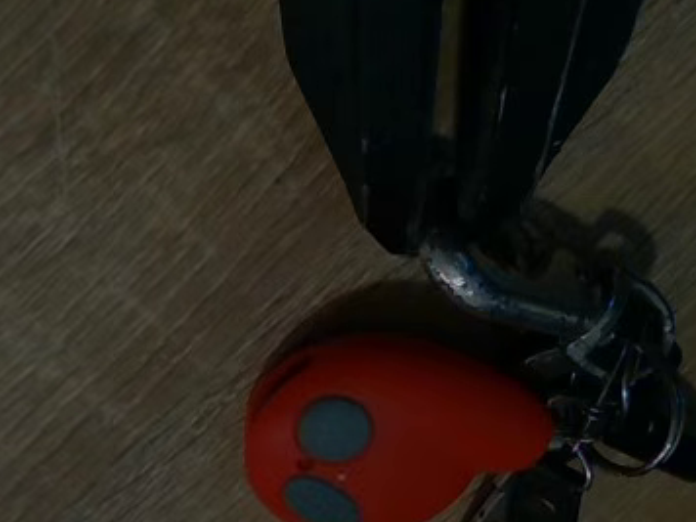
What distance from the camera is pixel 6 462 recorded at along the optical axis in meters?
0.122

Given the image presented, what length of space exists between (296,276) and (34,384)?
0.141ft

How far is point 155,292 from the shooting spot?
0.385ft

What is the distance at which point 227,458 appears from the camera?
13.6 centimetres

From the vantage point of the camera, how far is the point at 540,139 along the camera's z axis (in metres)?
0.081

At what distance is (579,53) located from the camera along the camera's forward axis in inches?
2.92

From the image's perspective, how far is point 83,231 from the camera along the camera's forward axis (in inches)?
4.31

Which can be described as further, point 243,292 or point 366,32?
point 243,292

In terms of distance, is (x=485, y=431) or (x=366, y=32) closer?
(x=366, y=32)

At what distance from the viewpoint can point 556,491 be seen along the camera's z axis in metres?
0.131

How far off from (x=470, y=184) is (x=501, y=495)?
8.0 centimetres

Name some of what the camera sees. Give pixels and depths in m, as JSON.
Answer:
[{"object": "smooth red plastic fob", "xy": [395, 433], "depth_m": 0.120}, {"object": "keys", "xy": [601, 409], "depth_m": 0.130}]

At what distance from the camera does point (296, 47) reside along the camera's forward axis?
0.267ft

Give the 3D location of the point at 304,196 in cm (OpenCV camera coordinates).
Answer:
(-0.6, -0.9, 11.7)

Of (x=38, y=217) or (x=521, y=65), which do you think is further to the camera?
(x=38, y=217)

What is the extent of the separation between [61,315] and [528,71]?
0.247 ft

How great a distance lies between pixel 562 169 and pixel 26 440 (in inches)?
3.78

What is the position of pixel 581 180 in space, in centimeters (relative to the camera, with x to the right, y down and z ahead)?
(3.9, -1.3, 13.0)
